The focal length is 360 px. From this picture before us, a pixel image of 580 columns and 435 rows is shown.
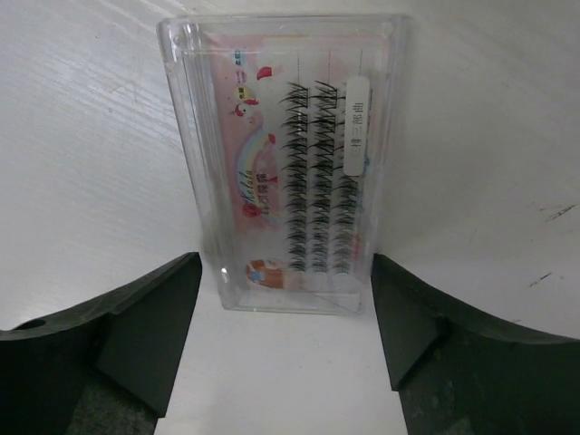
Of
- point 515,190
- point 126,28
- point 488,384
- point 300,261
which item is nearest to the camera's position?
point 488,384

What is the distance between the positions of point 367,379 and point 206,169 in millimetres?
159

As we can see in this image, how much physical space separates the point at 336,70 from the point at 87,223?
0.389 feet

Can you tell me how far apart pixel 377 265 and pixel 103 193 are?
10.9 centimetres

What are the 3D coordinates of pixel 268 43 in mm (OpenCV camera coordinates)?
(-8, -49, 100)

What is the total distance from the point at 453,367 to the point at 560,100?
8.7cm

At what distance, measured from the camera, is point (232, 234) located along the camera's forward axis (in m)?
0.146

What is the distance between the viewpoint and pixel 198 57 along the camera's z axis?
104 mm

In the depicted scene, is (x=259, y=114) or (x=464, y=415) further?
(x=259, y=114)

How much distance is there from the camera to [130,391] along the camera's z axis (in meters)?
0.087

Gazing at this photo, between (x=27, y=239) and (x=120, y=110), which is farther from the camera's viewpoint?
(x=27, y=239)

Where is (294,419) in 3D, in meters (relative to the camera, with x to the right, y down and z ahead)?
(-0.003, 0.146, 0.252)

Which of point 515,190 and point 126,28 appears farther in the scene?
point 515,190

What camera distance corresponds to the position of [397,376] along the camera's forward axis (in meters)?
0.108

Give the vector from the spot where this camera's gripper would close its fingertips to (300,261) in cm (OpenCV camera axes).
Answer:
(0.7, 0.1, 0.4)

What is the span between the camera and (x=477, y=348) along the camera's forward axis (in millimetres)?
61

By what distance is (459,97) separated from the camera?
0.347 ft

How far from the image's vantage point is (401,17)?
9.4 centimetres

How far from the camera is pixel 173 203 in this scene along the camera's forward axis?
5.45 inches

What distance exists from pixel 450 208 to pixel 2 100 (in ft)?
0.523

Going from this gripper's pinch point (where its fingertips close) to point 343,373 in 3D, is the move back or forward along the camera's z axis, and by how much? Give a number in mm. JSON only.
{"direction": "forward", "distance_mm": 59}

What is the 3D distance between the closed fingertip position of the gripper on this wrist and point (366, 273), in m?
0.037

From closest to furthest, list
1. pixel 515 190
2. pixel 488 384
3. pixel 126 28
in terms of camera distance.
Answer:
pixel 488 384 < pixel 126 28 < pixel 515 190

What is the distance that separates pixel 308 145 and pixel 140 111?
0.184 ft

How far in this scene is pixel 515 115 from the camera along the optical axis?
0.354ft

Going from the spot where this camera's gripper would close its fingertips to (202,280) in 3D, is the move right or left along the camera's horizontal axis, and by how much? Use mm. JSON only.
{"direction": "left", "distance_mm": 39}

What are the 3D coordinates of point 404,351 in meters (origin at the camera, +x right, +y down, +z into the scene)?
(0.030, 0.039, 0.101)
